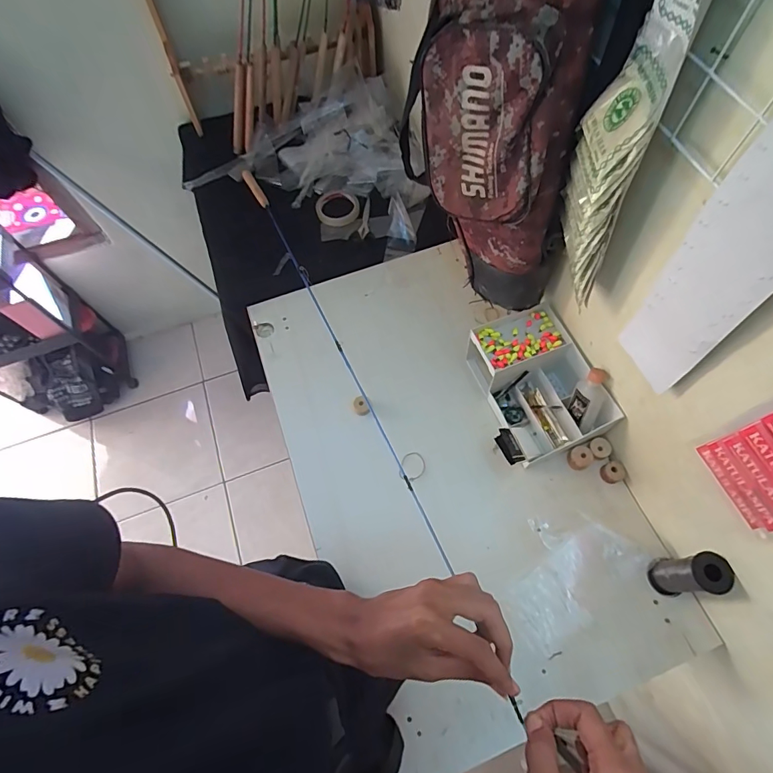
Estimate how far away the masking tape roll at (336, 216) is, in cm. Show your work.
Edge pixels: (315, 209), (360, 209)
True size ≈ 10.1 cm
Apparent size = 360 - 315 = 45 px
Focal length ≈ 430 px
Distance from the camera = focal length × true size / apparent size = 430 × 10.1 / 45 = 96.5 cm
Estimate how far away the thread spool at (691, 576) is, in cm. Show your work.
Edge pixels: (647, 574), (734, 572)
True size ≈ 12.1 cm
Apparent size = √((734 - 647)² + (574 - 572)²) = 87 px
Distance from the camera = focal length × true size / apparent size = 430 × 12.1 / 87 = 59.8 cm
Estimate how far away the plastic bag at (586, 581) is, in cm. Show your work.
Edge pixels: (519, 633), (628, 539)
True size ≈ 21.4 cm
Apparent size = √((628 - 519)² + (633 - 539)²) = 144 px
Distance from the camera = focal length × true size / apparent size = 430 × 21.4 / 144 = 63.9 cm
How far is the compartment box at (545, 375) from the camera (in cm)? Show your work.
Edge pixels: (517, 313), (568, 450)
True size ≈ 24.7 cm
Apparent size = √((568 - 517)² + (450 - 313)²) = 146 px
Distance from the camera = focal length × true size / apparent size = 430 × 24.7 / 146 = 72.7 cm
